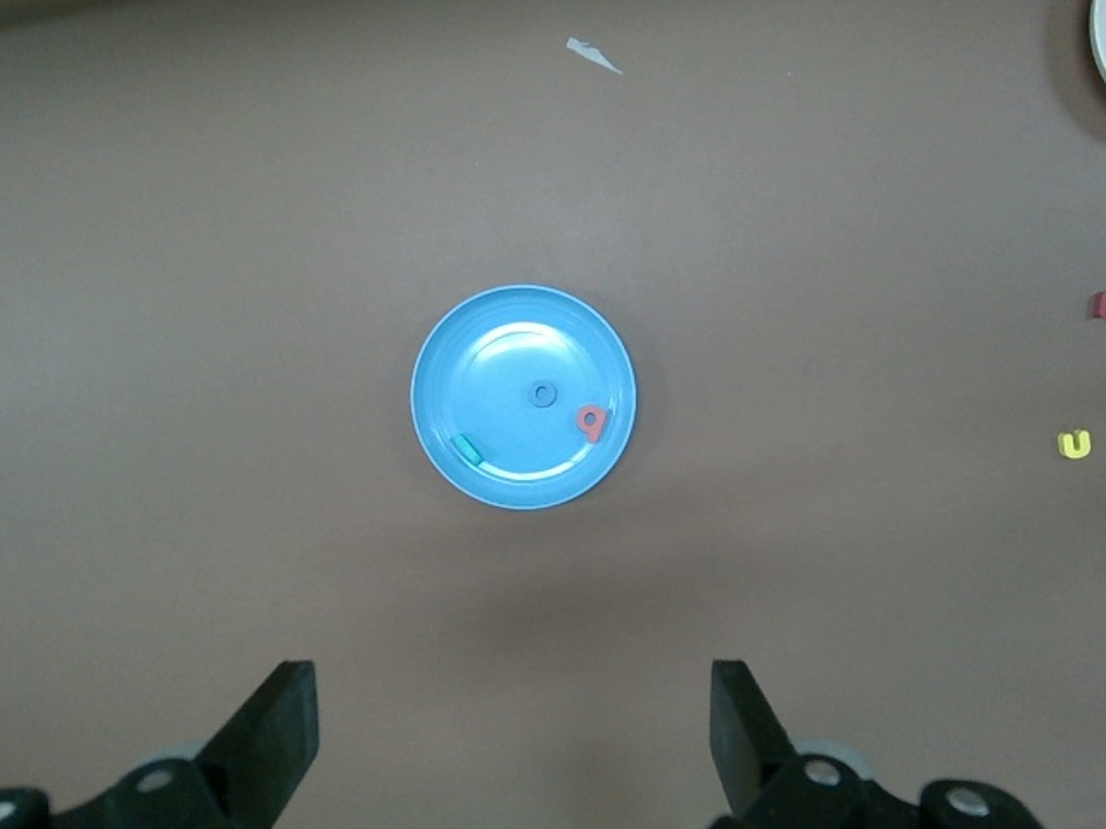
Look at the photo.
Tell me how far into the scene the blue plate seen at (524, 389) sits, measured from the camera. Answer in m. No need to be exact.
roughly 0.60 m

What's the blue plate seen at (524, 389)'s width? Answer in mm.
roughly 196 mm

